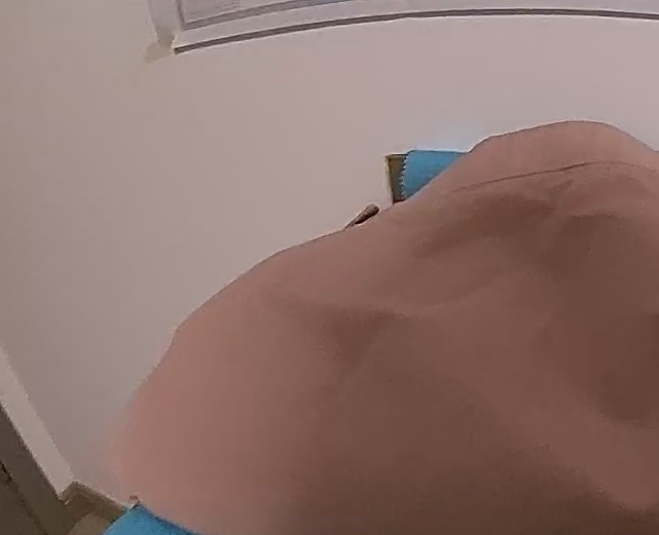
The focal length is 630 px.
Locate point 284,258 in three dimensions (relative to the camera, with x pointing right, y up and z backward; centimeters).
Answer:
(-2.1, 0.5, -29.0)

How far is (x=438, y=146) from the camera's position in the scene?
1.330 feet

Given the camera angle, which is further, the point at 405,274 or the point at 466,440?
the point at 405,274

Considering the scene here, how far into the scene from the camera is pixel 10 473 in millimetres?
1093

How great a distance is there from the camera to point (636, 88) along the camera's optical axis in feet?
1.035

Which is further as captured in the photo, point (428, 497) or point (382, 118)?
point (382, 118)

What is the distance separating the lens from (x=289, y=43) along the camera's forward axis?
0.434 metres

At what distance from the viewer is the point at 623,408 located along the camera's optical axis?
16.7 cm

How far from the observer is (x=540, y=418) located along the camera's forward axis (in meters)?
0.172

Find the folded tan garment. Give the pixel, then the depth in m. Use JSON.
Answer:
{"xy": [579, 389], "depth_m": 0.176}

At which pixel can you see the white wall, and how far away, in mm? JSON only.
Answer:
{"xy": [34, 109], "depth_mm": 652}

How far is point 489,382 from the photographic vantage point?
188 millimetres

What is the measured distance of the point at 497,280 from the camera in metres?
0.219

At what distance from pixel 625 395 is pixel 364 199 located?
0.310m

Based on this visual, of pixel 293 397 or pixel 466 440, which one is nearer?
pixel 466 440

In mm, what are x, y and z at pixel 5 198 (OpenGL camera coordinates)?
(-450, 110, -785)

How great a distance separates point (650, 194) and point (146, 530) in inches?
9.35

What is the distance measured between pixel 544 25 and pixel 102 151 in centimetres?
44.9

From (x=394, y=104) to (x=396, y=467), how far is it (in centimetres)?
28.4
